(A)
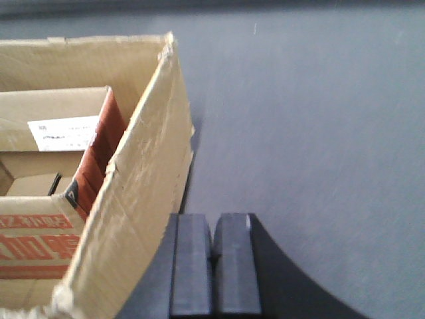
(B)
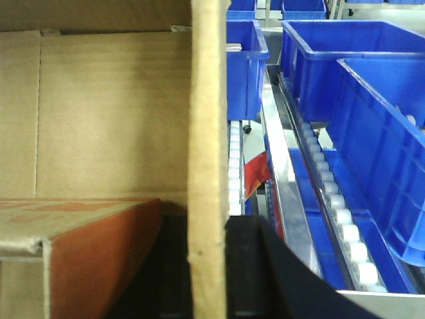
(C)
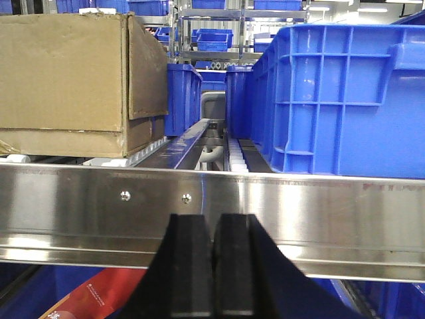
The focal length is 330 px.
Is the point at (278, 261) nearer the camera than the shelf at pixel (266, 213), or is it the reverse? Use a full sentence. Between the point at (278, 261) and the shelf at pixel (266, 213), the one that comes first in depth is the point at (278, 261).
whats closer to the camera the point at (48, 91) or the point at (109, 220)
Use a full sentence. Of the point at (48, 91) and the point at (109, 220), the lower depth value goes to the point at (109, 220).
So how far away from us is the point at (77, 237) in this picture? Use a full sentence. The z-distance from the camera to the point at (77, 237) is 0.322 m.
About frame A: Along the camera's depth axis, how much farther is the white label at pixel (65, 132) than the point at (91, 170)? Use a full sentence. Seen from the camera, the white label at pixel (65, 132) lies further off than the point at (91, 170) by about 0.093 m.
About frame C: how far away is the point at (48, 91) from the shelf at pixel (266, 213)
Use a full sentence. The distance from the shelf at pixel (266, 213) to the point at (48, 91) is 0.339 m.
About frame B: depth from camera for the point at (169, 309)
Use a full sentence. The camera is separated from the point at (169, 309) by 0.070 m.
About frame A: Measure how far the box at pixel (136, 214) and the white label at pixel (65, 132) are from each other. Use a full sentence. The distance separating the box at pixel (136, 214) and the white label at pixel (65, 132) is roughly 0.175 m.
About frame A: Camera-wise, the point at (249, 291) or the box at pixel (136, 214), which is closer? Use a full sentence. Of the point at (249, 291) and the box at pixel (136, 214), the lower depth value goes to the point at (249, 291).
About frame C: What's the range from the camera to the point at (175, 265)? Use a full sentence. The distance from the camera to the point at (175, 265) is 0.085 m.
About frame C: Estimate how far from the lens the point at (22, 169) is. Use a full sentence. The point at (22, 169) appears at a camera distance of 0.307 m.
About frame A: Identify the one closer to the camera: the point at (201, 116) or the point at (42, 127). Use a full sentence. Weighing the point at (201, 116) against the point at (42, 127) for camera distance, the nearer is the point at (42, 127).
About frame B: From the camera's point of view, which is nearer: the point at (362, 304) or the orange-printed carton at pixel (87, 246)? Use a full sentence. Looking at the point at (362, 304) and the orange-printed carton at pixel (87, 246), what sits nearer the lens is the orange-printed carton at pixel (87, 246).
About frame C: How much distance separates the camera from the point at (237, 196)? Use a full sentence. From where the picture was taken, the point at (237, 196) is about 0.305 m away.
